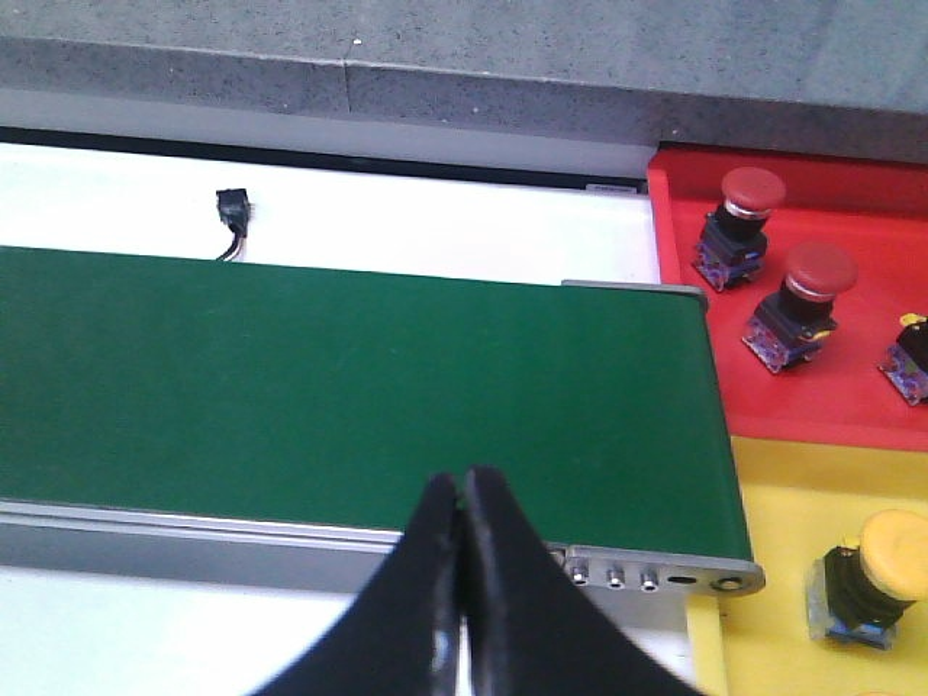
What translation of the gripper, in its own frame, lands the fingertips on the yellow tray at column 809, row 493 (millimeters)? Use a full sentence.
Go 182 millimeters to the right, 144 millimeters down and 232 millimeters forward.
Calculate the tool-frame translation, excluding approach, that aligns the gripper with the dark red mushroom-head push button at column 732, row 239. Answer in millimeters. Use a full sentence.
The gripper should go 167 millimeters to the right and 34 millimeters down.
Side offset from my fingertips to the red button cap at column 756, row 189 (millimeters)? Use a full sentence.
The side-to-side move that centers the gripper on the red button cap at column 756, row 189 is 172 millimeters to the right.
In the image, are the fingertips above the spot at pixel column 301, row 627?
Yes.
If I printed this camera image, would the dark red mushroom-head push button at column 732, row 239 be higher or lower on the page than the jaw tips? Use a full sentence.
The dark red mushroom-head push button at column 732, row 239 is higher in the camera image.
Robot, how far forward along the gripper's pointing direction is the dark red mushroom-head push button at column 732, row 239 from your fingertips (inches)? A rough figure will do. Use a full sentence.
In the pointing direction, the distance still to close between the jaws and the dark red mushroom-head push button at column 732, row 239 is 14 inches.
